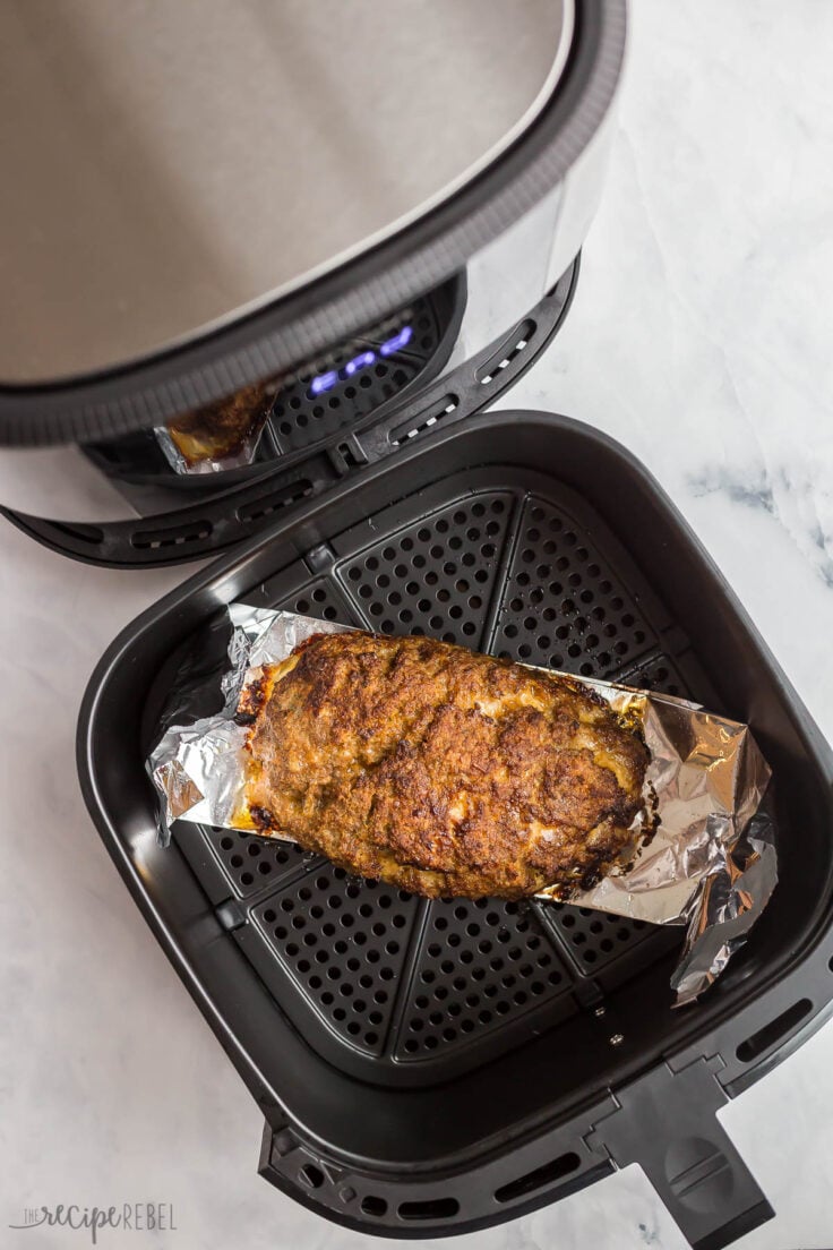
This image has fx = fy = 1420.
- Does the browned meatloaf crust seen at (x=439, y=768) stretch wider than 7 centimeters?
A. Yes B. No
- A.
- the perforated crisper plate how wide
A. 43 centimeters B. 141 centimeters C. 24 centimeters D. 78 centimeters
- C.
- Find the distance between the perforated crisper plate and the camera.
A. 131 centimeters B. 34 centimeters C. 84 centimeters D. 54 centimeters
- D.
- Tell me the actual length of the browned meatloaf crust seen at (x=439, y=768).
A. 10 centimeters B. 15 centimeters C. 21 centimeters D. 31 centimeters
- B.
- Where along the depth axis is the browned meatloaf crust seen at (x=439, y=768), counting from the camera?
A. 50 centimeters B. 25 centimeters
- A.
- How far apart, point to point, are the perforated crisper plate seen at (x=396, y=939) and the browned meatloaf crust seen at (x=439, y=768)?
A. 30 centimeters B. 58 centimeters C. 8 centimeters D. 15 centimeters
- C.
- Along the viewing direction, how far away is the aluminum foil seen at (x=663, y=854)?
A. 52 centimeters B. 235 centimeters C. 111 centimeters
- A.
